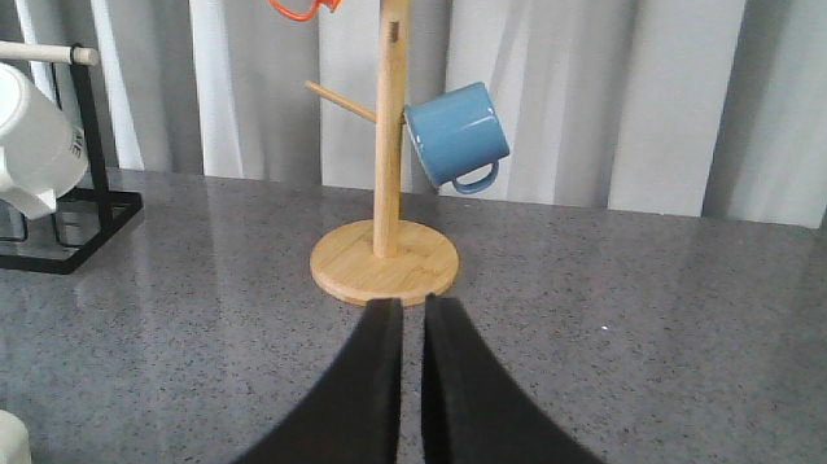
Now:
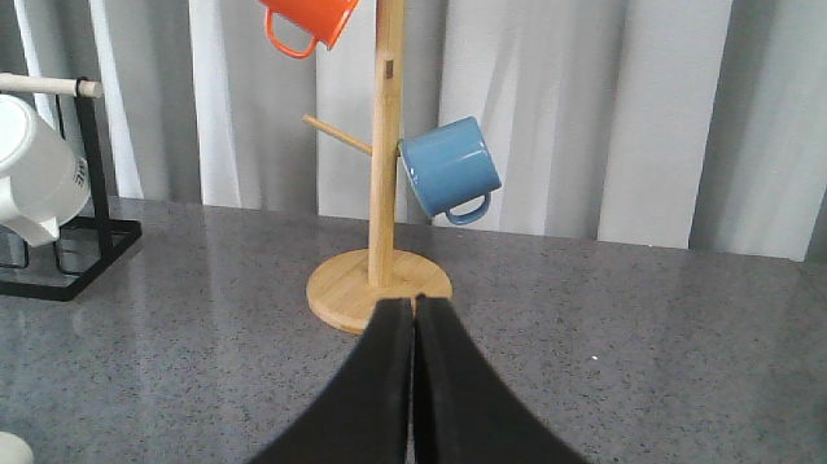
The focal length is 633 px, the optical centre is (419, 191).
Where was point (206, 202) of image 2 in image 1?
[208, 173]
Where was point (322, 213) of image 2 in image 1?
[325, 183]
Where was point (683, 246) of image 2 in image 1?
[696, 214]
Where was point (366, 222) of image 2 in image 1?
[371, 192]
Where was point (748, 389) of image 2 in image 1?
[763, 359]
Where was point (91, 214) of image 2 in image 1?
[90, 186]
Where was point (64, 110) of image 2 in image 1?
[60, 81]
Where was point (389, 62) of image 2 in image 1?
[394, 24]
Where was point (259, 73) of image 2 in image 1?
[259, 39]
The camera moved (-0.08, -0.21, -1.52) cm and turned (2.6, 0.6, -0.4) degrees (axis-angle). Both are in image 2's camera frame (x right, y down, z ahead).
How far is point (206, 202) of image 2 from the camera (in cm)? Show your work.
Same point in image 1: (208, 173)
Lens distortion: small
Without the rotation = (208, 173) rotated by (-2.6, -0.6, 0.4) degrees = (201, 200)
Disparity in x = 201 - 206 = -5 px, too small to triangulate
Estimated depth ≈ 75.0 cm
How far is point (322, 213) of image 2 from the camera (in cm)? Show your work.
Same point in image 1: (325, 183)
Lens distortion: small
Without the rotation = (325, 183) rotated by (-2.6, -0.6, 0.4) degrees = (318, 211)
Disparity in x = 318 - 322 = -4 px, too small to triangulate
Estimated depth ≈ 74.2 cm
